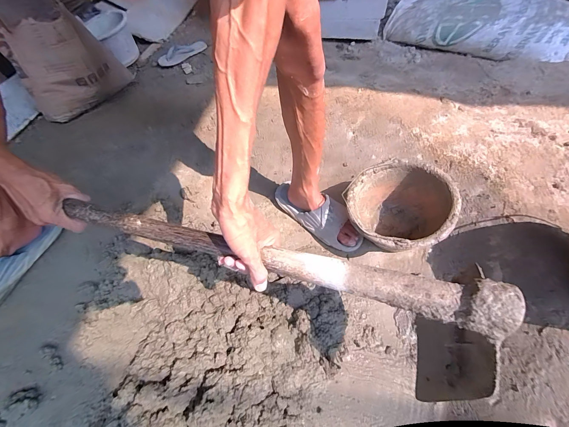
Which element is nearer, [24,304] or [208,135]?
[24,304]

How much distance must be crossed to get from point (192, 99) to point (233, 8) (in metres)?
0.867

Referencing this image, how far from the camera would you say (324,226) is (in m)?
0.774

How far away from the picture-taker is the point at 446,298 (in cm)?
31.1

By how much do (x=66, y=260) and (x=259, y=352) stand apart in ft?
1.915

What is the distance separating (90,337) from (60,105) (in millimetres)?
853

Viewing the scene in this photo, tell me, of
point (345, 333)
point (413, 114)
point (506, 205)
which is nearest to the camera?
point (345, 333)

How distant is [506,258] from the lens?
0.658m

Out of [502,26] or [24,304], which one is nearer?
[24,304]

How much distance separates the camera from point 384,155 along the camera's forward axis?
87.1 cm

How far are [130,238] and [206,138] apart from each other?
0.438 meters

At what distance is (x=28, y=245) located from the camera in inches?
26.51

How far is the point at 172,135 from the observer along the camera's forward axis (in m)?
0.978

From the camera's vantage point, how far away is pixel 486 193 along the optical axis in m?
0.754

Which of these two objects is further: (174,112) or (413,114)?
(174,112)

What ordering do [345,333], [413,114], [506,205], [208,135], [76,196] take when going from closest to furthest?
[76,196]
[345,333]
[506,205]
[413,114]
[208,135]

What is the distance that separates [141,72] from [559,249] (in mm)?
1704

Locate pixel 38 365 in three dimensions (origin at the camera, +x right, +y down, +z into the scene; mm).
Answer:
(-529, 326, 571)

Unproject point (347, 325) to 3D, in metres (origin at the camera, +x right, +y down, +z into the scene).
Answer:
(0.150, 0.268, 0.635)

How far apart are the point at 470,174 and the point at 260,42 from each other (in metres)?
0.774

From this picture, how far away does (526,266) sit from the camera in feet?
2.066

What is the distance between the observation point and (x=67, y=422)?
1.733 feet

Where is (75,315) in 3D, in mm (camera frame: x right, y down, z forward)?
(-509, 249, 648)
